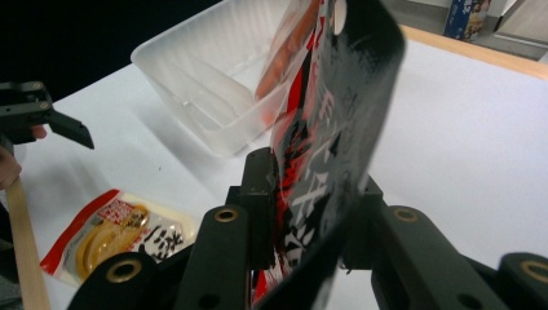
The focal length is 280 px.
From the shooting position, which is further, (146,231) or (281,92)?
(281,92)

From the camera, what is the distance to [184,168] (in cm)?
31.1

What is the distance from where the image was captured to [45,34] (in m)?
0.686

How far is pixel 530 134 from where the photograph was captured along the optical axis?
0.260 metres

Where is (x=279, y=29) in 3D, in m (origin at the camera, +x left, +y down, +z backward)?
(-0.009, -0.171, -0.382)

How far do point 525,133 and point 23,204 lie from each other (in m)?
0.531

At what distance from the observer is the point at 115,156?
13.46 inches

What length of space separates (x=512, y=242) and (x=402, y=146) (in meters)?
0.114

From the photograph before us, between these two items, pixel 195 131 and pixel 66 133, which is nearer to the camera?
pixel 66 133

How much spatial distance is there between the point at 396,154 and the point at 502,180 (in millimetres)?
86

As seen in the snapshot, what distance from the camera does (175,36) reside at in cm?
33.0

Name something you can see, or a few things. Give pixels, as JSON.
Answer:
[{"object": "pouch", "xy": [330, 149]}, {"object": "tray", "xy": [207, 84]}]

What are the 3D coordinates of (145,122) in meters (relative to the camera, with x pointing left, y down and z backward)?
(0.171, -0.043, -0.374)

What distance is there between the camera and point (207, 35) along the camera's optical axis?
1.168 ft

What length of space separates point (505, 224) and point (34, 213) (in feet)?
1.490

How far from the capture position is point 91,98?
43.4 centimetres

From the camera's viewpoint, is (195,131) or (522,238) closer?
(522,238)

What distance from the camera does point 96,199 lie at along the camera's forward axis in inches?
11.71
